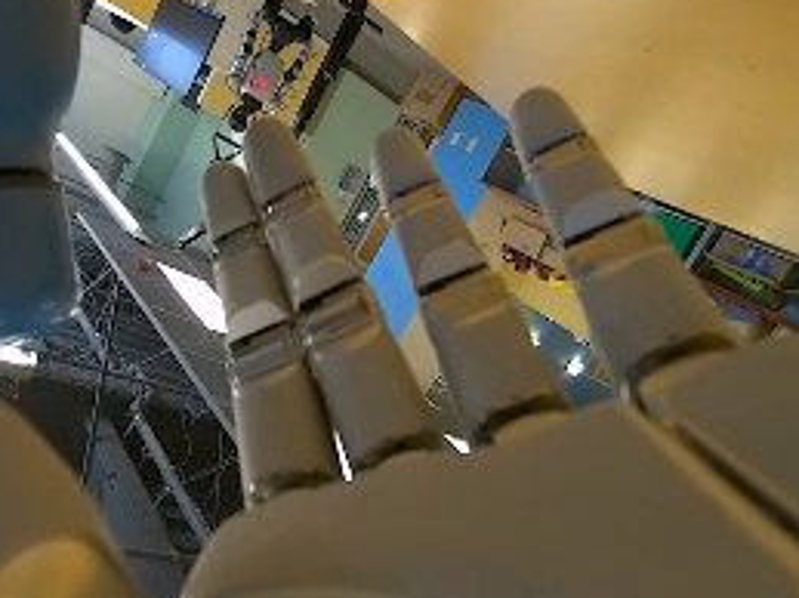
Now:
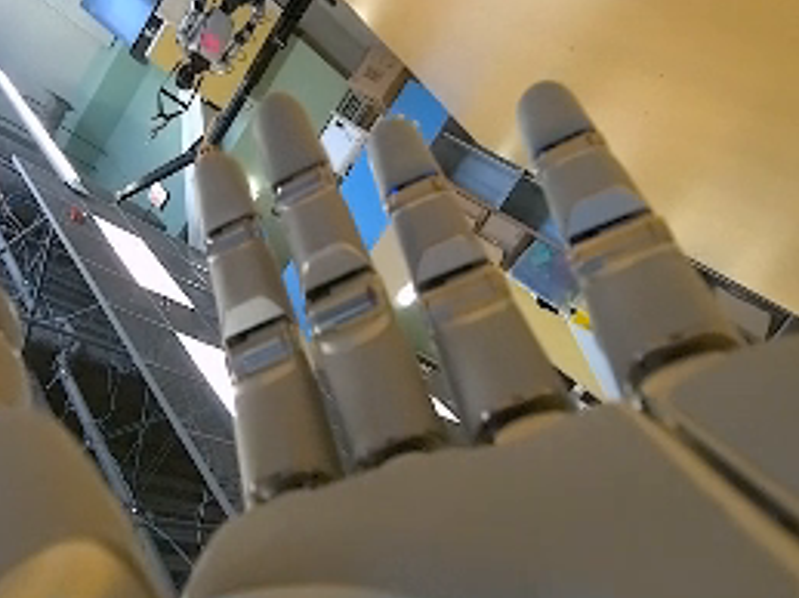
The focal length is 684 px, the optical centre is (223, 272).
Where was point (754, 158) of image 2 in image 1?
out of view
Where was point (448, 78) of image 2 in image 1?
[510, 91]
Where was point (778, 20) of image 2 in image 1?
out of view
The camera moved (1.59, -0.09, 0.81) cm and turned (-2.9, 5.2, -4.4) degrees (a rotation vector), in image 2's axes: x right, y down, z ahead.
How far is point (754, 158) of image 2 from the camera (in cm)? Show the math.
Match in image 1: out of view, so can't triangulate
Estimated depth: about 71.1 cm
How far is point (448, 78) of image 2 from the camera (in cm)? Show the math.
Match in image 1: (510, 91)
Lens distortion: small, but non-square pixels can throw off triangulation
Estimated depth: about 122.7 cm
